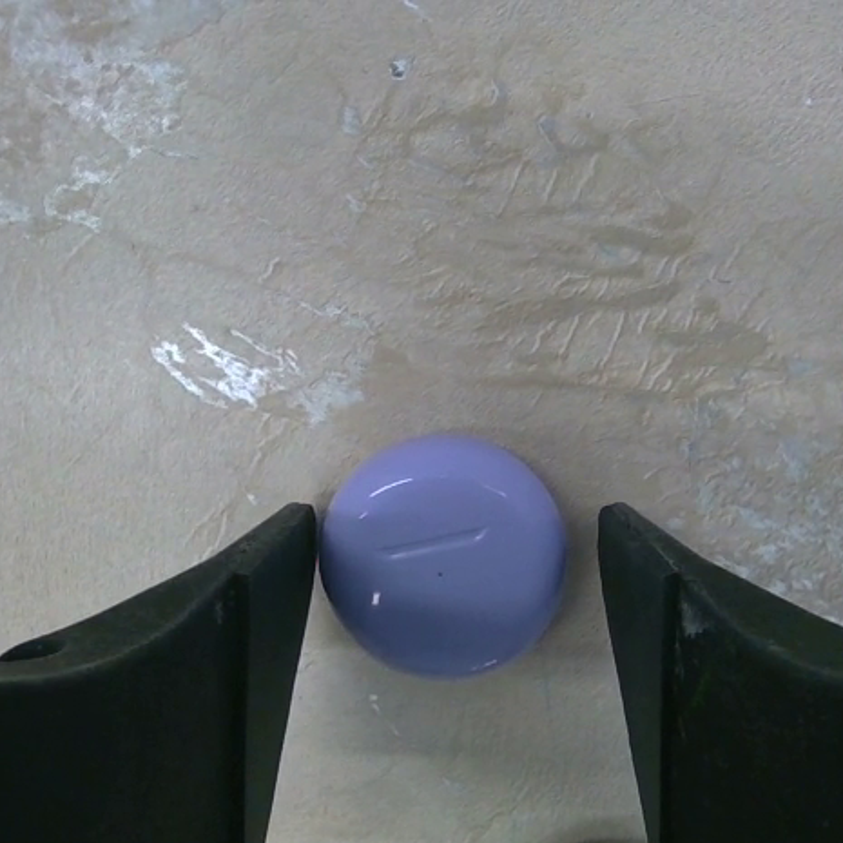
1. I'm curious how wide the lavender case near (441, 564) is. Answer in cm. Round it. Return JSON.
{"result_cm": 5}
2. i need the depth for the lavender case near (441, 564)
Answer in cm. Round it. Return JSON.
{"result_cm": 13}
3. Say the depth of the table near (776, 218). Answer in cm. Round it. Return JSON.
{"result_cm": 14}
